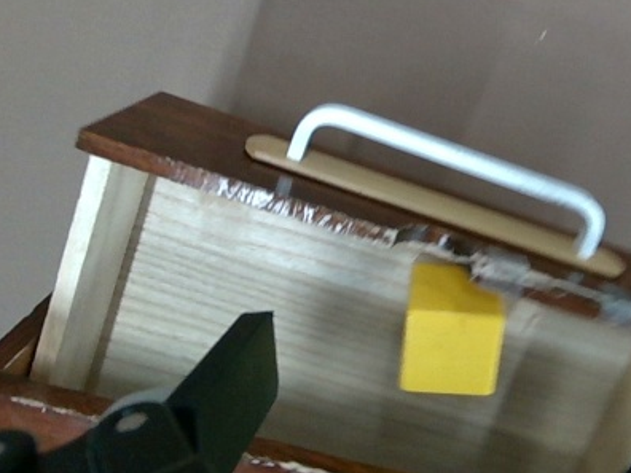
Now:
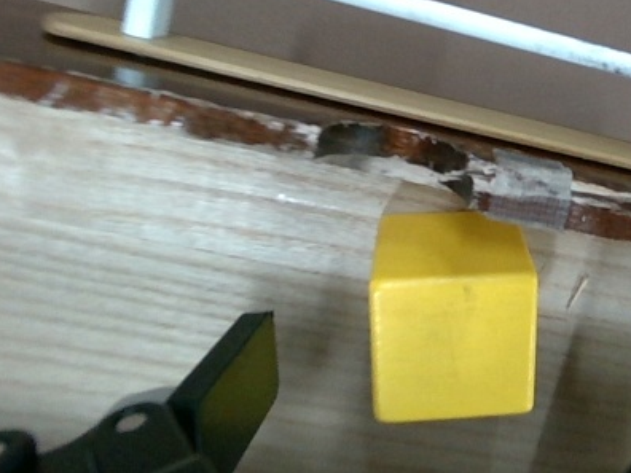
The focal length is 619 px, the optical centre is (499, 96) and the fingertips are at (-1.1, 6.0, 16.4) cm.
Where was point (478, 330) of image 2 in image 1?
[465, 345]
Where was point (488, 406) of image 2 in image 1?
[465, 389]
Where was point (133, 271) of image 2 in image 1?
[256, 280]
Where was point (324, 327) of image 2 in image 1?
[367, 327]
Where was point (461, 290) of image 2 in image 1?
[458, 321]
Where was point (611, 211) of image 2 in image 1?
[544, 292]
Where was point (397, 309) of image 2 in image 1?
[420, 327]
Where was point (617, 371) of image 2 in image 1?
[547, 376]
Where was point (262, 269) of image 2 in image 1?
[334, 288]
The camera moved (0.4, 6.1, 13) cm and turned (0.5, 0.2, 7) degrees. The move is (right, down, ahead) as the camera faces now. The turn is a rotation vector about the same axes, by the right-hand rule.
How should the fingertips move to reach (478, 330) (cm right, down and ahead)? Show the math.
In image 1: (465, 345)
Lens distortion: small
With the camera's turn undone = (465, 345) rotated by (-0.5, -0.2, -7) degrees = (494, 354)
Parallax in y = 354 - 330 = 24 px
Pixels from centre = 354 - 96 = 258 px
Depth = (focal length × move down - pixels from centre × move ahead) / parallax = (619 × 6.1 - 258 × 13) / 24 = (3775.9 - 3354) / 24 = 421.9 / 24 = 17.6 cm
Right of the camera = (x - centre x) × depth / focal length = (478 - 499) × 17.6 / 619 = -0.6 cm
Down from the camera = (y - centre y) × depth / focal length = (330 - 96) × 17.6 / 619 = 6.7 cm
Offset = (right, down, depth) - fingertips = (-0.6, 6.7, 17.6) - (-1.1, 6.0, 16.4) = (0.5, 0.7, 1.2) cm
Would closing now pinch that exact spot? maybe
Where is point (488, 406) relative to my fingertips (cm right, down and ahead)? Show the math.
In image 1: (465, 389)
Lens distortion: small, but the shift is too small to rely on once the turn is undone
Estimated depth ≈ 18.6 cm
Right of the camera = (x - centre x) × depth / focal length = (488 - 499) × 18.6 / 619 = -0.3 cm
Down from the camera = (y - centre y) × depth / focal length = (406 - 96) × 18.6 / 619 = 9.3 cm
Offset = (right, down, depth) - fingertips = (-0.3, 9.3, 18.6) - (-1.1, 6.0, 16.4) = (0.8, 3.3, 2.2) cm
Would closing now pinch that exact spot? no
